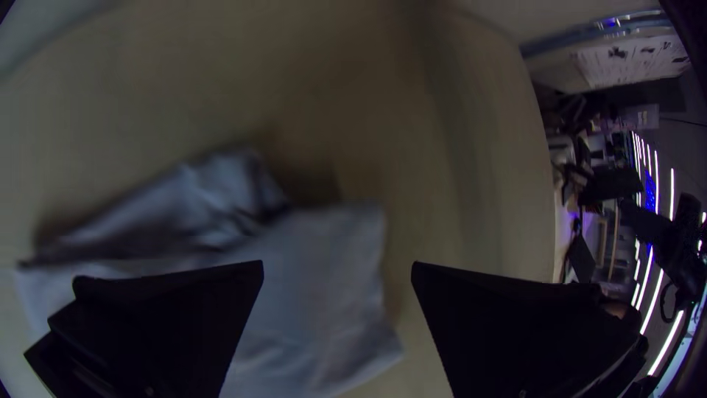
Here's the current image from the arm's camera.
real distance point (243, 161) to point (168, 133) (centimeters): 7
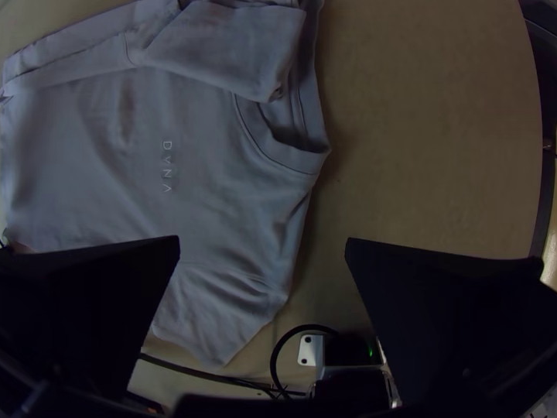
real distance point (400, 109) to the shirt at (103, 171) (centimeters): 35
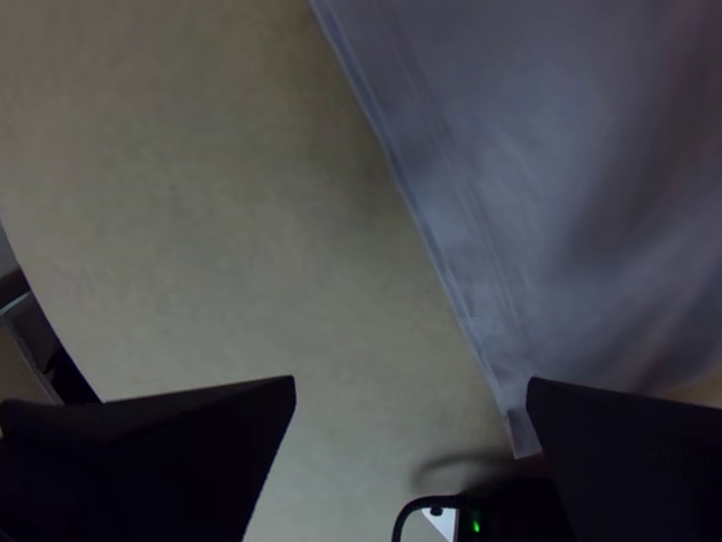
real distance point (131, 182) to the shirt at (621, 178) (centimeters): 21
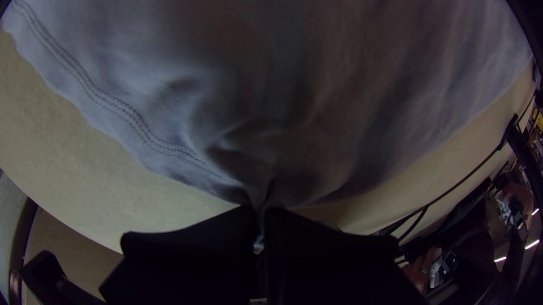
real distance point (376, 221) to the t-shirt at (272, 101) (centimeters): 17
